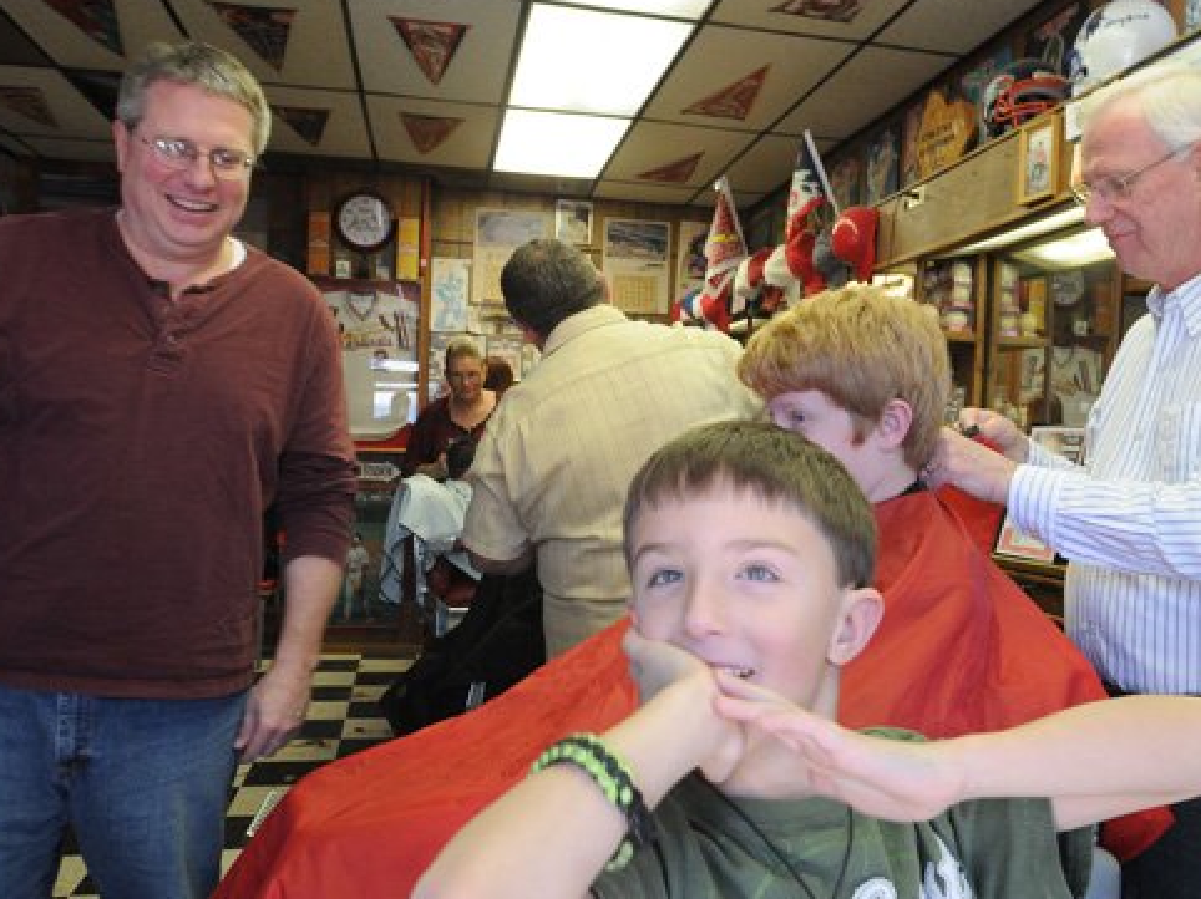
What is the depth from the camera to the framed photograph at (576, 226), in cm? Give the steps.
Edge pixels: (573, 200), (573, 245)
Physical span across the view ≈ 30.3 cm
Span in the image = 245 − 200 = 45 px
Focal length ≈ 1070 px
Depth = focal length × physical span / span in the image = 1070 × 30.3 / 45 = 720.5 cm
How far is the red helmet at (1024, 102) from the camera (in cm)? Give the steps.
Edge pixels: (981, 125), (1065, 78)
Physical span across the view ≈ 31.8 cm
Span in the image = √((1065 − 981)² + (125 − 78)²) = 96 px
Depth = focal length × physical span / span in the image = 1070 × 31.8 / 96 = 354.4 cm
